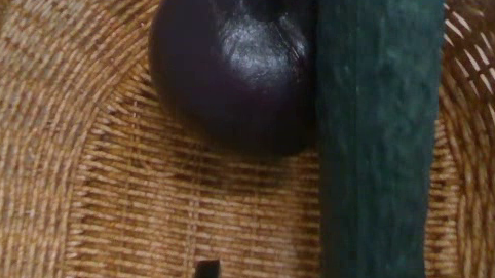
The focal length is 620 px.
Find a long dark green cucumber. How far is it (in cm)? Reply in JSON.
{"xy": [374, 128], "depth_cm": 18.6}
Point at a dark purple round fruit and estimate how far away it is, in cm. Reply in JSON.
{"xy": [236, 46], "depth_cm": 20.6}
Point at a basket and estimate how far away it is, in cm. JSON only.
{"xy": [36, 230], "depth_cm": 26.8}
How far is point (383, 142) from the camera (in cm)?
18.6
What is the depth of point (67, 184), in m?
0.276
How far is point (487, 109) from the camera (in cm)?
23.7
